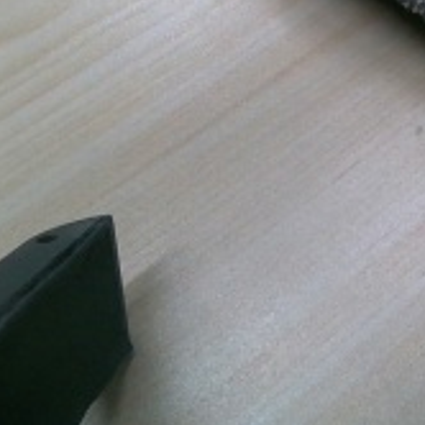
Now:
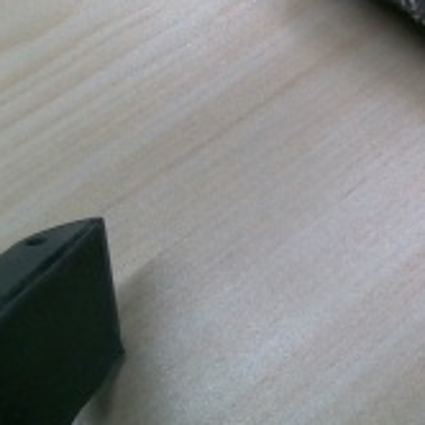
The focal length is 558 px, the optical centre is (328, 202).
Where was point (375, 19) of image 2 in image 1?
[365, 8]
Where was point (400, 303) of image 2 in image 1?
[393, 280]
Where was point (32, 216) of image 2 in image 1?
[32, 201]
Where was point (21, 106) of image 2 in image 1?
[21, 95]
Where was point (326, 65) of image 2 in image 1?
[318, 53]
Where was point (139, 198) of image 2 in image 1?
[137, 182]
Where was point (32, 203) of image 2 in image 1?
[32, 188]
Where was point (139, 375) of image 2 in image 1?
[139, 352]
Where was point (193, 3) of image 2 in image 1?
out of view
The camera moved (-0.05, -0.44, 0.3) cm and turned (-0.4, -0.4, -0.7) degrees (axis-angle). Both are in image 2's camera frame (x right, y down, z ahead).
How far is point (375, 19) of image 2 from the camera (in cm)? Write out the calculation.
Same point in image 1: (365, 8)
Lens distortion: small
With the camera's turn undone = (365, 8) rotated by (0.4, 0.4, 0.7) degrees = (371, 4)
Disparity in y = 4 − 19 = -15 px
Pixels from centre = 4 − 202 = -198 px
Depth = (focal length × move down − pixels from centre × move ahead) ÷ disparity = (558 × (-0.44) − (-198) × 0.3) ÷ (-15) = (-245.52 − (-59.4)) ÷ (-15) = -186.12 ÷ (-15) = 12.4 cm
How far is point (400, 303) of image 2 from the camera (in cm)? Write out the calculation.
Same point in image 1: (393, 280)
Lens distortion: small
With the camera's turn undone = (393, 280) rotated by (0.4, 0.4, 0.7) degrees = (396, 277)
Disparity in y = 277 − 303 = -26 px
Pixels from centre = 277 − 202 = 75 px
Depth = (focal length × move down − pixels from centre × move ahead) ÷ disparity = (558 × (-0.44) − 75 × 0.3) ÷ (-26) = (-245.52 − 22.5) ÷ (-26) = -268.02 ÷ (-26) = 10.3 cm
